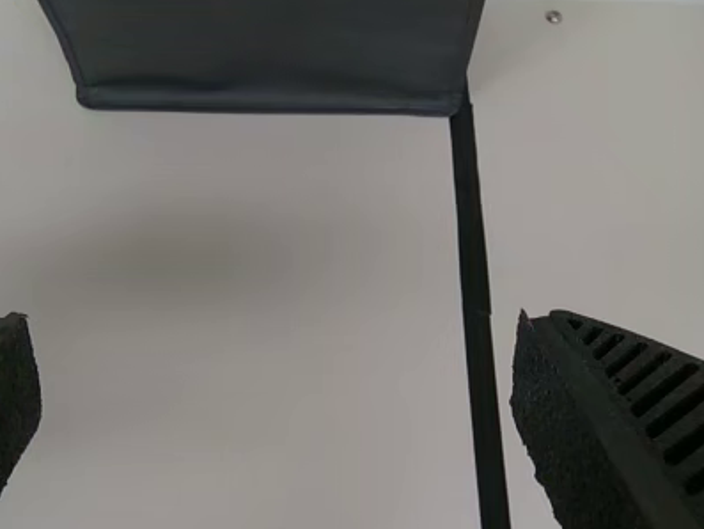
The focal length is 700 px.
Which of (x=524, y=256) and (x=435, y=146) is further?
(x=435, y=146)

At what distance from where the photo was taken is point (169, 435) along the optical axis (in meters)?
0.425

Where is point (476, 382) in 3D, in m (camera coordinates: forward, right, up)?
(0.450, 0.080, -0.076)

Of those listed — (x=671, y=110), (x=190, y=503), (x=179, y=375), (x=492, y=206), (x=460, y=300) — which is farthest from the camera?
(x=671, y=110)

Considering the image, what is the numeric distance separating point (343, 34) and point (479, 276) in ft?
0.623

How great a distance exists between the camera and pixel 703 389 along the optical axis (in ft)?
0.290

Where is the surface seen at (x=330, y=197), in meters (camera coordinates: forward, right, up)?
(0.507, -0.016, 0.048)

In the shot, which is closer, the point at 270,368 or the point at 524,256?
the point at 270,368

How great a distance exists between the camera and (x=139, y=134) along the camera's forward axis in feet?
1.724

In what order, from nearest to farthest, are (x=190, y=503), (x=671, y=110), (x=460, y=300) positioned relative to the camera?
(x=190, y=503) < (x=460, y=300) < (x=671, y=110)

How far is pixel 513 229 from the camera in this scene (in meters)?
0.502

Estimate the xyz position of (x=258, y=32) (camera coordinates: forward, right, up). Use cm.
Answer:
(47.6, -6.4, 15.7)

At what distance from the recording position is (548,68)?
0.571m

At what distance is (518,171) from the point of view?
20.67 inches

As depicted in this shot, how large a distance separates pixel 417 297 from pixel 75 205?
253 mm

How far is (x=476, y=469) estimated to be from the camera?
1.393 feet

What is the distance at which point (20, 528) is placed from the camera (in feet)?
1.298

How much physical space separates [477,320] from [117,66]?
0.315 m

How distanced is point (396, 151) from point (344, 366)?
17.3 centimetres

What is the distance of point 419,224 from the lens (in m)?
0.501

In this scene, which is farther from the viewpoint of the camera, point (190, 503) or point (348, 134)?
point (348, 134)

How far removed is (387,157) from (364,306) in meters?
0.123

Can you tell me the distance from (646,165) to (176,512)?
41.2 cm
